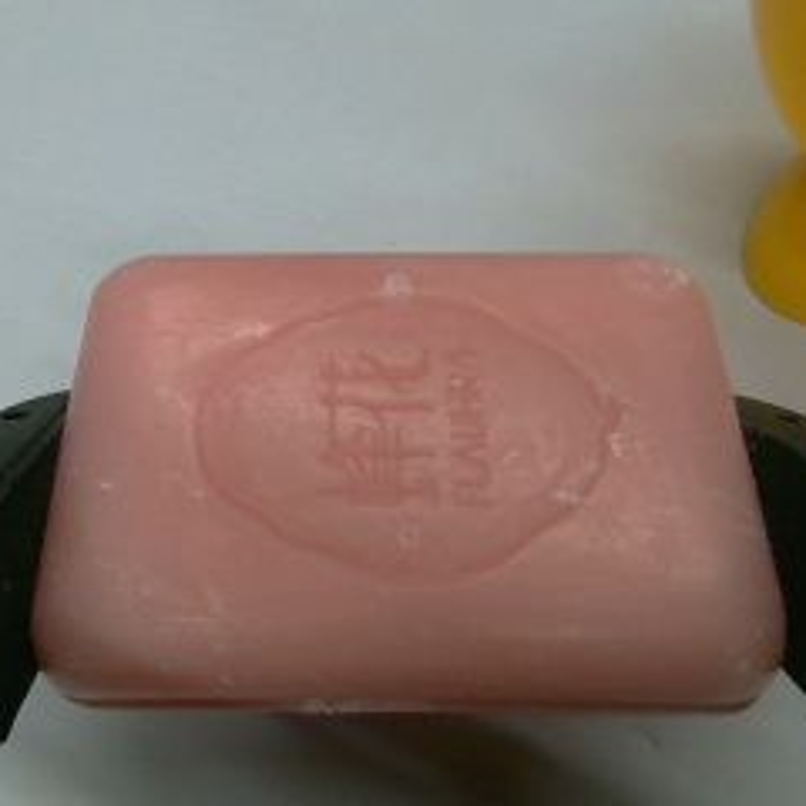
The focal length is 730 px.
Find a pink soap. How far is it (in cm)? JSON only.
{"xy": [404, 508], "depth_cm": 7.2}
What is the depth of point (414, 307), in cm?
8.1
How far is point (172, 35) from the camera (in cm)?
18.9
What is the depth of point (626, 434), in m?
0.075
